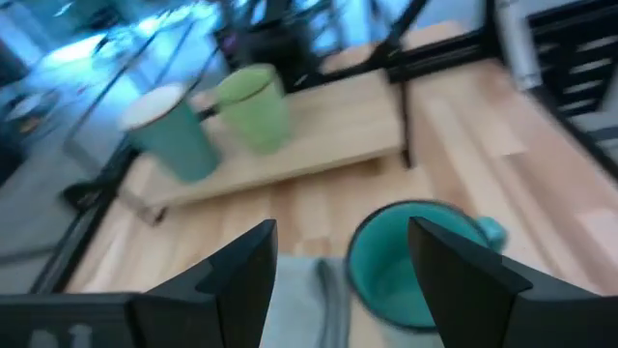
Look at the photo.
To slide the green mug at 252,105 until it touches the teal-blue handled mug at 382,280, which way, right or left, must the green mug at 252,105 be pushed as seen in the image? right
Suppose a detector swapped the horizontal pixel positions of the teal-blue handled mug at 382,280 and the green mug at 252,105, with x growing rightward. Would the x-value it gives the teal-blue handled mug at 382,280 be too small or too large? too small
